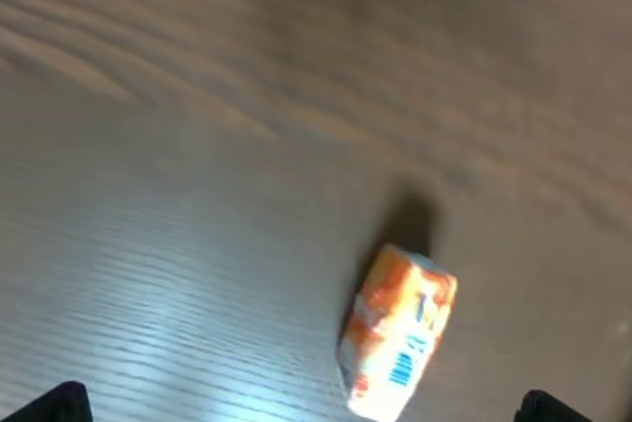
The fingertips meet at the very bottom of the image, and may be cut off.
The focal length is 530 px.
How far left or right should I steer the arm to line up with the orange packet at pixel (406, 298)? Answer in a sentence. Lining my fingers up with the orange packet at pixel (406, 298) takes a sideways move of 4.5 cm right.
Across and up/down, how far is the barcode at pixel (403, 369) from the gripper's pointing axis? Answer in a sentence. The sideways and vertical offset from the gripper's axis to the barcode at pixel (403, 369) is 4.4 cm right and 8.8 cm down.
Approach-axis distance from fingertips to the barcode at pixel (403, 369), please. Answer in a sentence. Depth-wise, along the approach, the barcode at pixel (403, 369) lies in front of the fingers by 11.6 cm.
